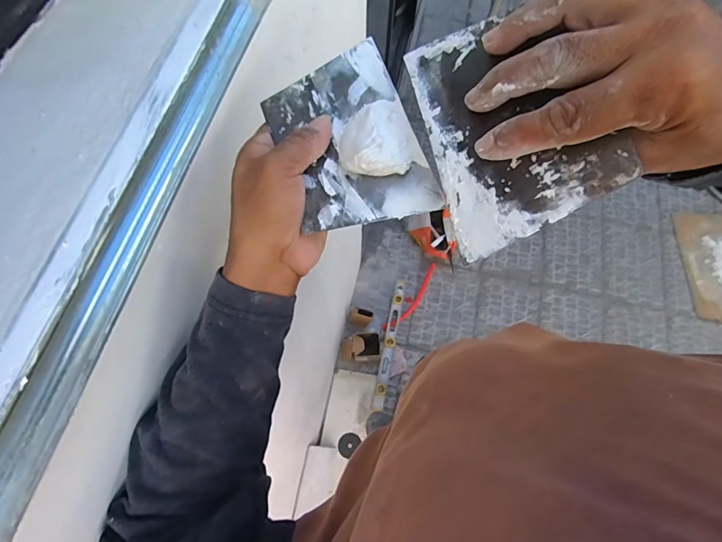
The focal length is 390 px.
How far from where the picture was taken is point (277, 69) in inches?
16.58

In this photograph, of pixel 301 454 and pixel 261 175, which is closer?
pixel 261 175

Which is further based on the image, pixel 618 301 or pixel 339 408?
pixel 618 301

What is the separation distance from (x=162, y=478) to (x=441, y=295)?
1.888m

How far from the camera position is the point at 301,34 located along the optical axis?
1.550 feet

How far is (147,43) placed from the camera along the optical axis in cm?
24.2

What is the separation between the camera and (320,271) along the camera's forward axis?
1.932m

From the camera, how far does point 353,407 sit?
6.269 feet

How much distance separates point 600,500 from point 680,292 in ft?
8.688

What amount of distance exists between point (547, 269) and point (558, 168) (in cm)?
223.1

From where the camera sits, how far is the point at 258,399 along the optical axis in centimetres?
29.9

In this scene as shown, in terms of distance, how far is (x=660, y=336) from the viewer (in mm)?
2181

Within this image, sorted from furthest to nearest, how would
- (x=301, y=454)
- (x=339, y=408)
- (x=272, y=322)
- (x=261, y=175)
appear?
(x=339, y=408) > (x=301, y=454) > (x=272, y=322) > (x=261, y=175)

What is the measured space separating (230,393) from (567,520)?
0.692ft

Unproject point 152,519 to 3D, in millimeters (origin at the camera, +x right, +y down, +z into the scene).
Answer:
(-142, 170, 268)

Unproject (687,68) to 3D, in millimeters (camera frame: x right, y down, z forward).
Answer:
(130, -81, 157)

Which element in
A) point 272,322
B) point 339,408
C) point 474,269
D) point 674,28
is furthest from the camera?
point 474,269

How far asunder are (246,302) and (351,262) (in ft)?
5.919

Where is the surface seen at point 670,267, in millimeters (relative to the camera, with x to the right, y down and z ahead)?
(1753, -22, 2225)

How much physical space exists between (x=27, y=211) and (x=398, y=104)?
9.04 inches

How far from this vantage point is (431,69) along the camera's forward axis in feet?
0.815

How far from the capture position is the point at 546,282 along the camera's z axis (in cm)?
219.7

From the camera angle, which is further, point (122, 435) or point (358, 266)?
point (358, 266)
